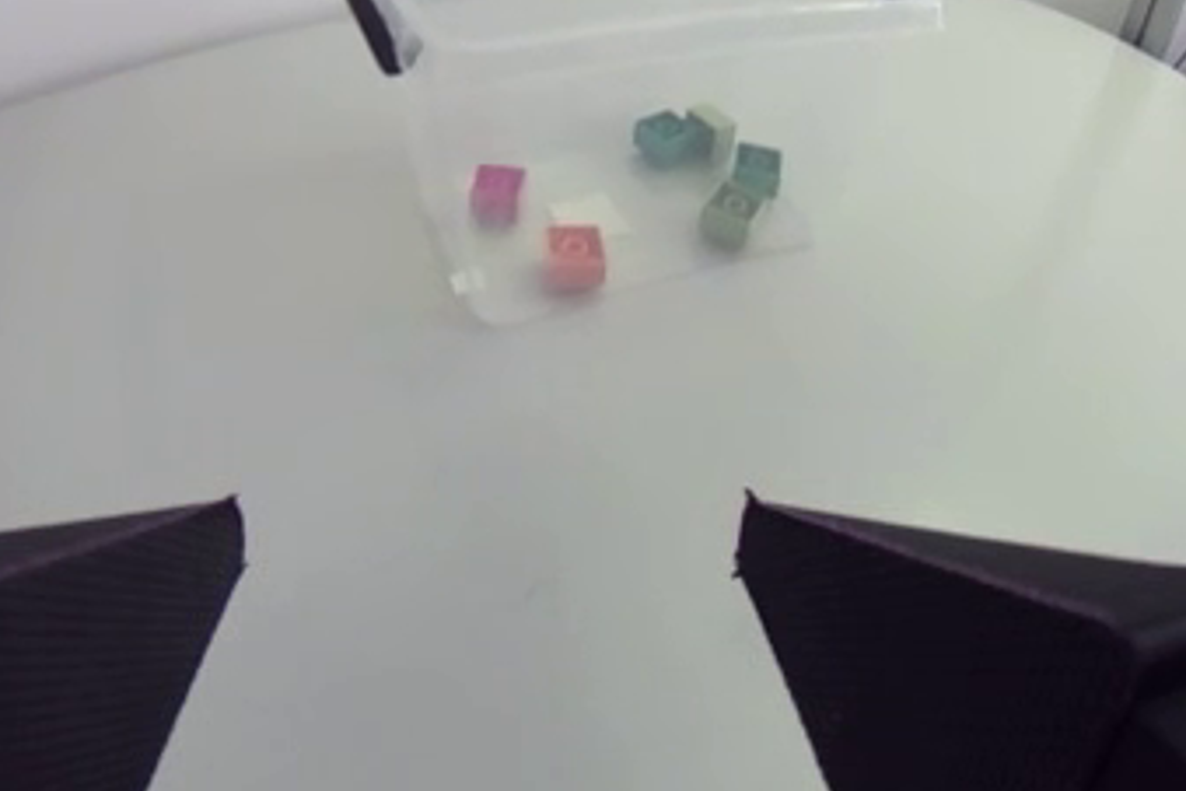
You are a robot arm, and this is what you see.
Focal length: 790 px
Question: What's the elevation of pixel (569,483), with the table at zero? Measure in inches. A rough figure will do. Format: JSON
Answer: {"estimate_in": 0}

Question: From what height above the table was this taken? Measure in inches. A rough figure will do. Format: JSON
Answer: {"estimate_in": 12}

